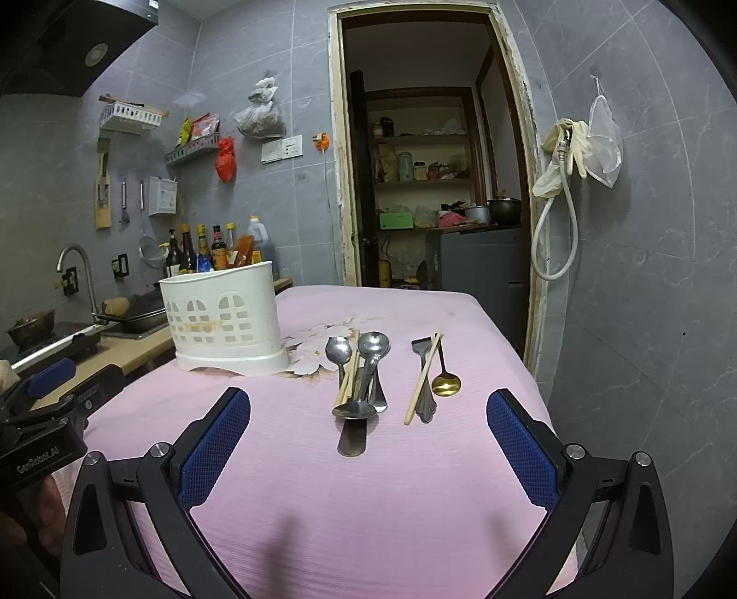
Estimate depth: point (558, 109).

Looks like 66.0cm.

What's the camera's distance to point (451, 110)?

Depth: 184.4cm.

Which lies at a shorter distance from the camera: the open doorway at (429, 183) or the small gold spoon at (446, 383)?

Going with the small gold spoon.

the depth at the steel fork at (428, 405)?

23.8cm from the camera.

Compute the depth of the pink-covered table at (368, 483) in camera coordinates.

Somewhere near 15.9cm.

